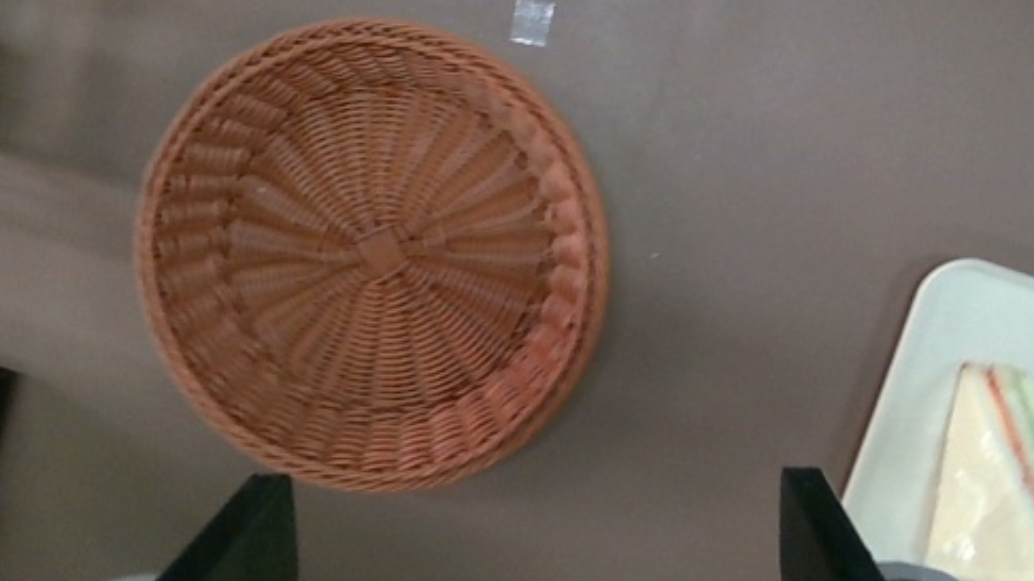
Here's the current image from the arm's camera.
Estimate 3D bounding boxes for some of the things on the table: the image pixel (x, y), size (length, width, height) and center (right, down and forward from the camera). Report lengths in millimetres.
- round wicker basket: [371, 254], [285, 282, 58], [-87, -25, 546] mm

